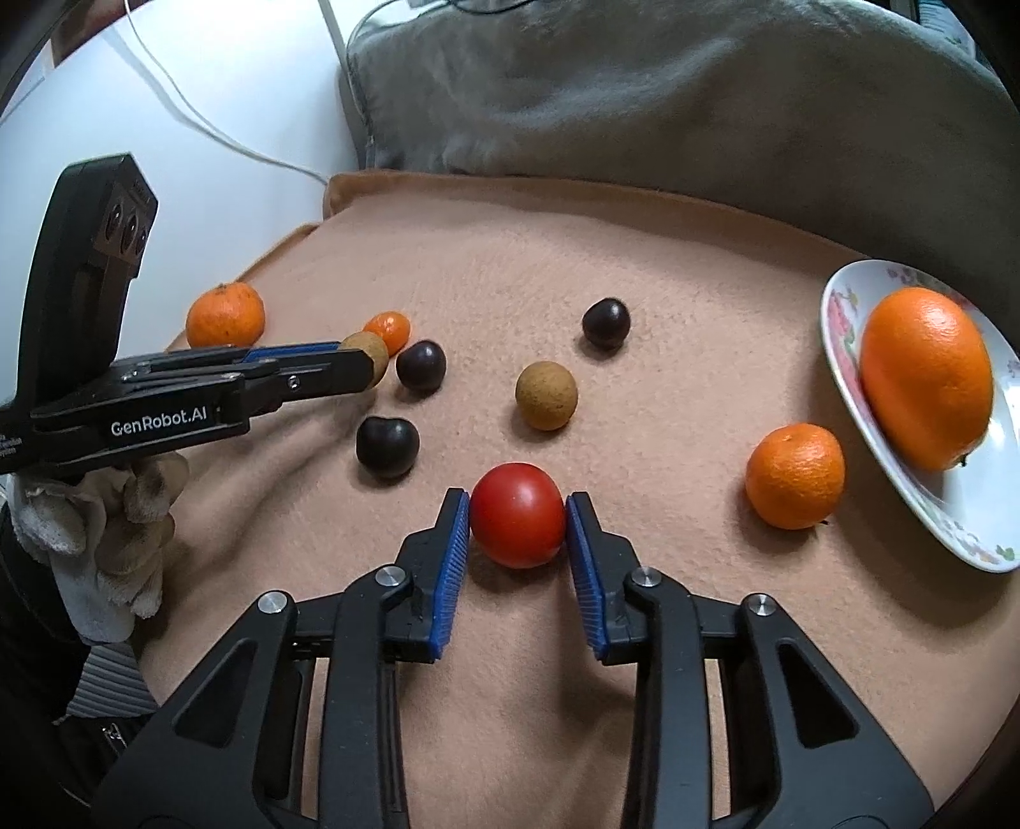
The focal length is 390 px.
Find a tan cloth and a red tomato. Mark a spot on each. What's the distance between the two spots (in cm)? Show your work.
Tan cloth: at (518, 726), depth ≈ 9.0 cm
Red tomato: at (518, 513), depth ≈ 10.9 cm
Offset in the image plane ≈ 6.7 cm
Depth offset = 10.9 - 9.0 = 1.9 cm
Distance = √(offset in the image plane² + depth offset²) = √(6.7² + 1.9²) = 7.0 cm
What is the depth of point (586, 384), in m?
0.169
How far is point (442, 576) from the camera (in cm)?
8.1
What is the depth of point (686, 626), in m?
0.060
